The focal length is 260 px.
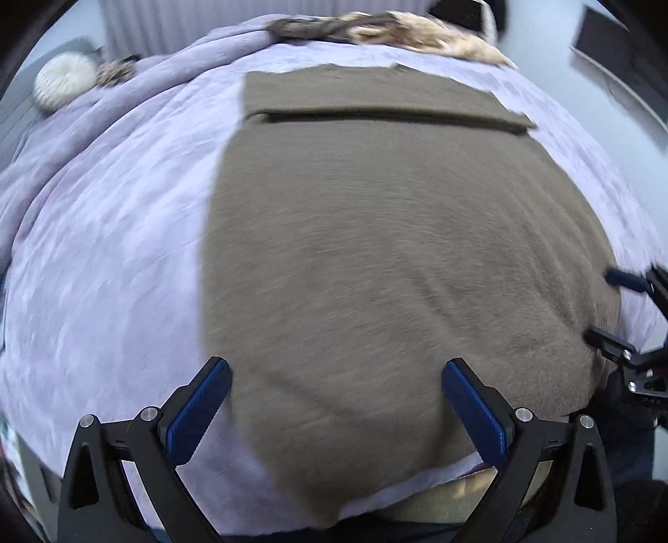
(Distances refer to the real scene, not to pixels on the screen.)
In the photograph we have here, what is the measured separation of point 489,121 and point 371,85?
181mm

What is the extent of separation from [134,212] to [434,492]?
0.995ft

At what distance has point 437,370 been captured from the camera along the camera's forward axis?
122mm

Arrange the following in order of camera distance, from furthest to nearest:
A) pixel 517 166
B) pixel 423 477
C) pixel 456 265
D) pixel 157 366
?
pixel 517 166
pixel 456 265
pixel 157 366
pixel 423 477

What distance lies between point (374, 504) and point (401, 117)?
34.5 cm

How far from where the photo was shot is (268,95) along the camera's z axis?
25.7 centimetres

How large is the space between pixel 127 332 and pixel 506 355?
9.47 inches

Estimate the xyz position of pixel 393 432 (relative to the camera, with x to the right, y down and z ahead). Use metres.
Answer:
(0.029, 0.074, 0.111)

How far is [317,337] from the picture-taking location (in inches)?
5.05

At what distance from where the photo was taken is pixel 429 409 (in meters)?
0.115

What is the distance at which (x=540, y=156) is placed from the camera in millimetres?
235

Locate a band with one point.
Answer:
(375, 100)

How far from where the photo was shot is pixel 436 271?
0.484 ft

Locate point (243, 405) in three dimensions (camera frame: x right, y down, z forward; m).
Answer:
(-0.046, 0.061, 0.114)

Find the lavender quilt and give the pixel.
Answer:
(103, 250)

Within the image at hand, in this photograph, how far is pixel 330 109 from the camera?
0.236m

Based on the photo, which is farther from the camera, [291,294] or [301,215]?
[301,215]

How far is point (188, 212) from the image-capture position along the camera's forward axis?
0.170 m

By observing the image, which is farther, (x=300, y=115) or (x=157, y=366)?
(x=300, y=115)

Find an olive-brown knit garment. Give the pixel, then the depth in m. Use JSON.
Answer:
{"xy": [397, 259], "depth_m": 0.150}
